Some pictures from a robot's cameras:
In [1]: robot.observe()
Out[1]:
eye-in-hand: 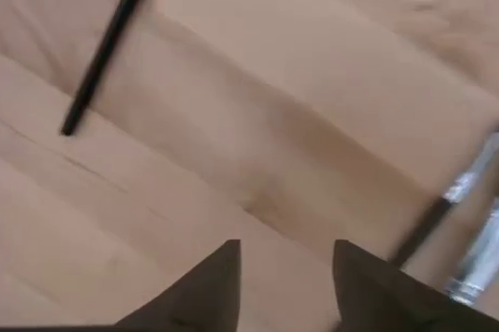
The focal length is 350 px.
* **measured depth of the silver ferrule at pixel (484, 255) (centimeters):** 15
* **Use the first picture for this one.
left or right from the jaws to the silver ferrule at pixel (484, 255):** right
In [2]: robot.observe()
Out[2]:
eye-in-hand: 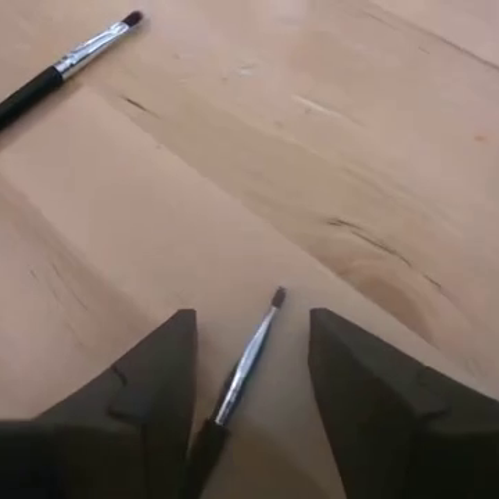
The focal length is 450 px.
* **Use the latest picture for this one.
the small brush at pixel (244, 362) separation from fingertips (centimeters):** 2
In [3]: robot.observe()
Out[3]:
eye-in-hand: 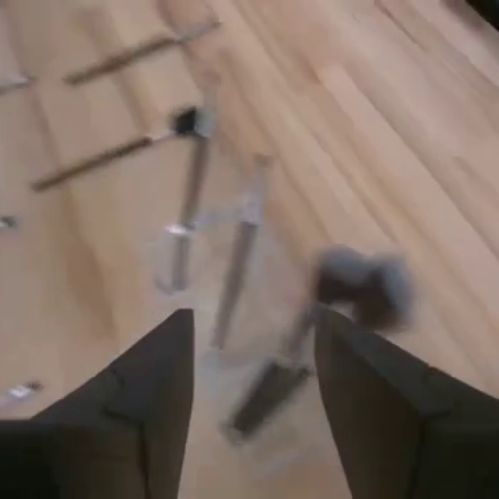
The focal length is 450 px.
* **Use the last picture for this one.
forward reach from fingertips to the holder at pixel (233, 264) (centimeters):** 20
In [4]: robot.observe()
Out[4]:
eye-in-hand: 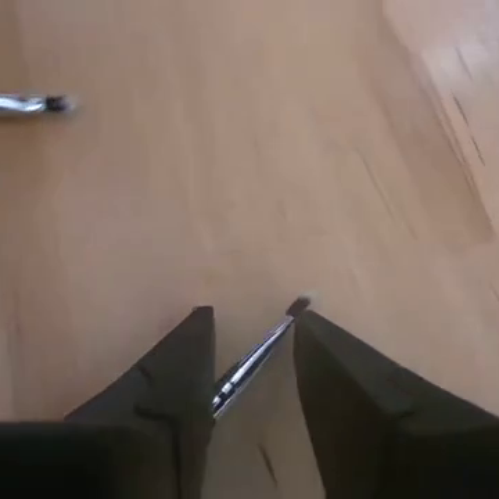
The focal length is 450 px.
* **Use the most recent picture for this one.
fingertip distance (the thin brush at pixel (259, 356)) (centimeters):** 1
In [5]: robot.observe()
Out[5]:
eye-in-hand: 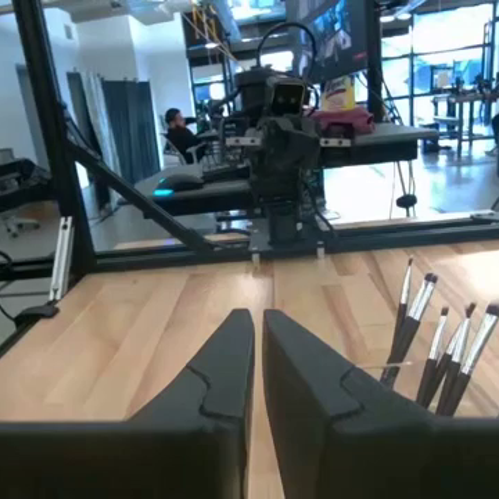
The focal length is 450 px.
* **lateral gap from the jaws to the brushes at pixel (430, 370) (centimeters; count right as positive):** 13
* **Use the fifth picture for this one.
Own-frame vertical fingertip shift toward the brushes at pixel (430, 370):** down
